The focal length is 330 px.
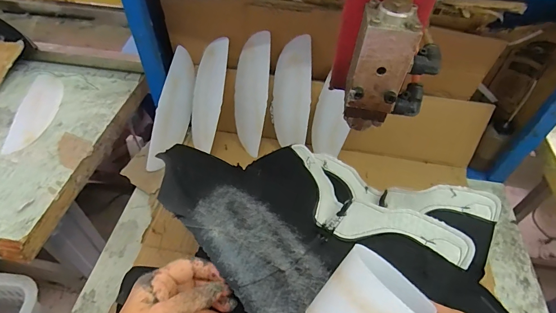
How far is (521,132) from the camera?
54.8 cm

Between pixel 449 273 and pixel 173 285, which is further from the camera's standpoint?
pixel 449 273

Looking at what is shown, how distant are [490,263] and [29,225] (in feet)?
2.231

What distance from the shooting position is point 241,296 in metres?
0.313

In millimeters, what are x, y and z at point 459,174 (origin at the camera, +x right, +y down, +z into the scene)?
(336, 33, 616)

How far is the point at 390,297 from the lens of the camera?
23.8cm

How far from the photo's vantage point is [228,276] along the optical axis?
0.313 metres

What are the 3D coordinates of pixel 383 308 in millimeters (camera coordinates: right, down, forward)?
(75, 108, 237)

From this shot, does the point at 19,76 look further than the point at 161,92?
Yes

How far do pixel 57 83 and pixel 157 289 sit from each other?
59.5cm

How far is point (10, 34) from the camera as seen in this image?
0.698m

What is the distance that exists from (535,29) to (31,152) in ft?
2.651

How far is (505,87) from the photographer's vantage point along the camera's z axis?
1.931 feet

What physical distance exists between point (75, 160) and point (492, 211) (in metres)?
0.610

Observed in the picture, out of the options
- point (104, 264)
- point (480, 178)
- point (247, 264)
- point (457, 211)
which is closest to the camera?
point (247, 264)

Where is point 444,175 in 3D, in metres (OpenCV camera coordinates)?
(0.302, 0.034, 0.606)

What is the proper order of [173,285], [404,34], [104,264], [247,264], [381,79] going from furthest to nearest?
[104,264]
[247,264]
[173,285]
[381,79]
[404,34]

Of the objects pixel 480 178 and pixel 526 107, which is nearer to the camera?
pixel 526 107

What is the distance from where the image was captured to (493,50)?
0.503 metres

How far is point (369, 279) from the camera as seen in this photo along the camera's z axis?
0.247 meters

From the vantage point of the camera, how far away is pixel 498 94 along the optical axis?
60.1 centimetres

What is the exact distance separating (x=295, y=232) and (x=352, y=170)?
6.17 inches

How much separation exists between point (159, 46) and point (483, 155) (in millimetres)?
605
